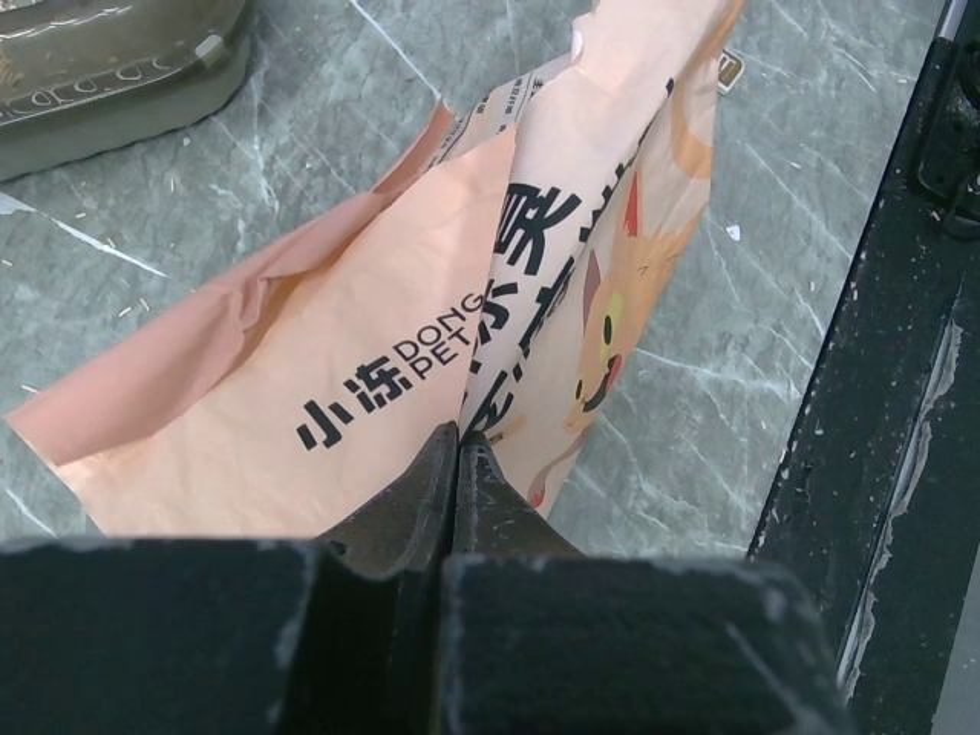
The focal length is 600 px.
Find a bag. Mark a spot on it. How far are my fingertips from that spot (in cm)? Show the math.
Where the fingertips would meet: pixel (464, 442), depth: about 14.9 cm
Bag: pixel (559, 218), depth: about 14.3 cm
Ahead = object depth - fingertip depth = 14.3 - 14.9 = -0.6 cm
Right of the fingertips: about 2.3 cm
Down from the fingertips: about -5.4 cm
Straight-line distance = sqrt(ahead^2 + right^2 + down^2) = sqrt((-0.6)^2 + 2.3^2 + (-5.4)^2) = 5.9 cm
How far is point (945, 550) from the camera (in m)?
0.321
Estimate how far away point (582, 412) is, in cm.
21.0
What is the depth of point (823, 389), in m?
0.333
